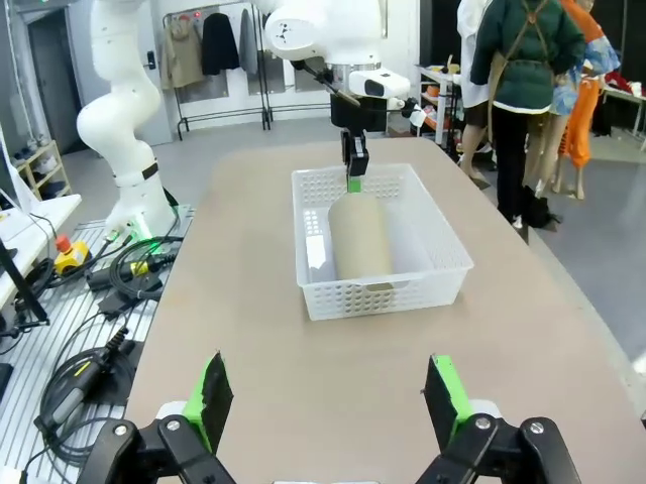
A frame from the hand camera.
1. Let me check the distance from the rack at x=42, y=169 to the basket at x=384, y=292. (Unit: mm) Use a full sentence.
The estimated distance from the basket at x=384, y=292 to the rack at x=42, y=169 is 3367 millimeters.
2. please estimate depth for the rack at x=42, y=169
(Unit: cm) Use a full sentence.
The camera is separated from the rack at x=42, y=169 by 249.4 centimeters.
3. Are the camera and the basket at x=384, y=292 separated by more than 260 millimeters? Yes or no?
yes
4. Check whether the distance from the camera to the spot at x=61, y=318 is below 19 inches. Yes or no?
no
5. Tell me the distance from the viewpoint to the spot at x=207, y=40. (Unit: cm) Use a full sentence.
The distance from the camera to the spot at x=207, y=40 is 314.0 centimeters.
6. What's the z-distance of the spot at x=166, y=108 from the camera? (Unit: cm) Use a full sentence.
The camera sees the spot at x=166, y=108 at a depth of 348.4 centimeters.
